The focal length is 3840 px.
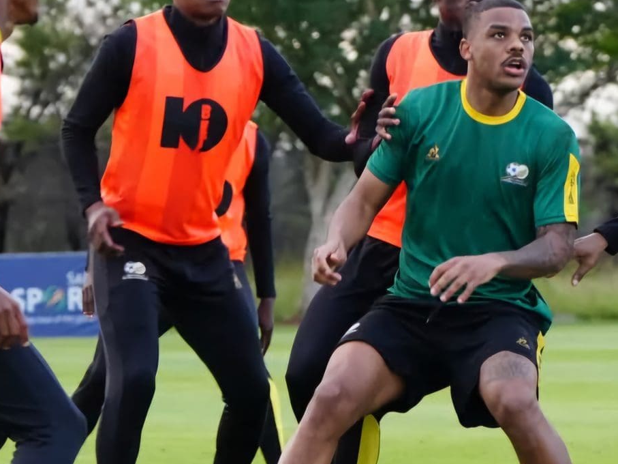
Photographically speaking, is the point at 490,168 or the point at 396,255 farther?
the point at 396,255

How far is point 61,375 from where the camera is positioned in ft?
137

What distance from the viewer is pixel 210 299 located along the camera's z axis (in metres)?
14.6

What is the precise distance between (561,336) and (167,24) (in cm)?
4761

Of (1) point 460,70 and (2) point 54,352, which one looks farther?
(2) point 54,352

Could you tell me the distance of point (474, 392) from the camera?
42.2 ft

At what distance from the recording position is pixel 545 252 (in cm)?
1285

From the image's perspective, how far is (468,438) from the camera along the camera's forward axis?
26.8 m

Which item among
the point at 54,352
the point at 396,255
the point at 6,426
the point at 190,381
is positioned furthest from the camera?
the point at 54,352

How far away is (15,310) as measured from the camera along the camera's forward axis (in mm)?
10572

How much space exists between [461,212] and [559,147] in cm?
41

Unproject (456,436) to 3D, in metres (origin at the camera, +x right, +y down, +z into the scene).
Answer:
(1.05, 1.45, 27.29)

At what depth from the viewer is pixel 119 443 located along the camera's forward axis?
1426cm

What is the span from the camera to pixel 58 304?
62996 millimetres

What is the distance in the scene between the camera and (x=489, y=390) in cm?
1260

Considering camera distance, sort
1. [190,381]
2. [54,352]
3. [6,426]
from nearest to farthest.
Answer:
[6,426], [190,381], [54,352]

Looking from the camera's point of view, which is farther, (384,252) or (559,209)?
(384,252)

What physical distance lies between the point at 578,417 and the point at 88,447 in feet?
16.2

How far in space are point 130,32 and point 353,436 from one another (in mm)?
1765

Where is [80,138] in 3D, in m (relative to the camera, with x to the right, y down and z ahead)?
(-0.88, -0.36, 14.83)

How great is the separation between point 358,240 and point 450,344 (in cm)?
66

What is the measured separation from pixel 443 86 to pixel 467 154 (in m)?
0.48

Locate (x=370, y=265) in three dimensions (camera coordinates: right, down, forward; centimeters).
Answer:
(25, 13, 1557)
